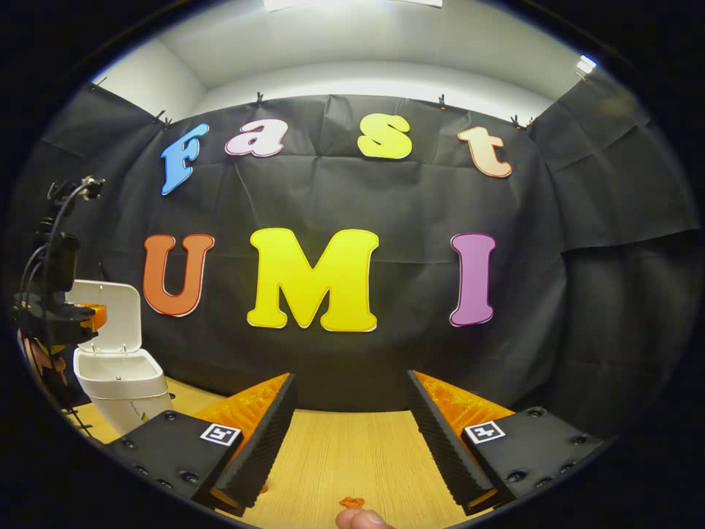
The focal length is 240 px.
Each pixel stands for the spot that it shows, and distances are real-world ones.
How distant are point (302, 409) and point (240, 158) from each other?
0.989m

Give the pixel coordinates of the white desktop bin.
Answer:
[121, 386]

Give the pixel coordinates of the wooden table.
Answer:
(351,455)

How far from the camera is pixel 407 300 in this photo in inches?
24.78

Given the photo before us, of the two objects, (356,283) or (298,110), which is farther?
(298,110)

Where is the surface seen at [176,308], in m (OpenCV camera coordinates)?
(-0.561, 0.152, 0.586)

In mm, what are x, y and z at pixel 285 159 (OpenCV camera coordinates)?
(-222, -399, 691)

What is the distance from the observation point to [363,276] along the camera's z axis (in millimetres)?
633

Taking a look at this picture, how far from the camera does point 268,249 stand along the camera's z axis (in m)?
0.636

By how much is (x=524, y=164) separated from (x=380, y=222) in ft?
2.422

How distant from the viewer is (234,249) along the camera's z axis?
2.081ft

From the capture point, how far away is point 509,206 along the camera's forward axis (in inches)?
26.91

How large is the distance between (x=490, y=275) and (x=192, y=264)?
933 millimetres

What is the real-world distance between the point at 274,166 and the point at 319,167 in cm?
15.0

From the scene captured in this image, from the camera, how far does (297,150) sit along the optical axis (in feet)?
2.320

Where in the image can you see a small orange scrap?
(350, 502)

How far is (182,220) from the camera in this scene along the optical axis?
62.7 centimetres

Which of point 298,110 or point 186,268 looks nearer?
point 186,268

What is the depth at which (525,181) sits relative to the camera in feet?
2.290
